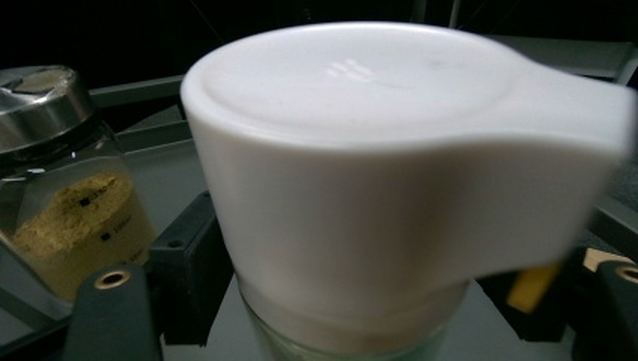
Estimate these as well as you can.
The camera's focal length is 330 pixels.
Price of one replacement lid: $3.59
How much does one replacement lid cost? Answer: One replacement lid costs $3.59.
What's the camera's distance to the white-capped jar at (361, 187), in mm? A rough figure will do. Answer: ~48 mm
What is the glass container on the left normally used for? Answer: It is normally used for storing and dispensing a dry seasoning or powder.
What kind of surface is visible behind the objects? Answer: A plain grey surface
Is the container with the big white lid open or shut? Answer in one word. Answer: Shut
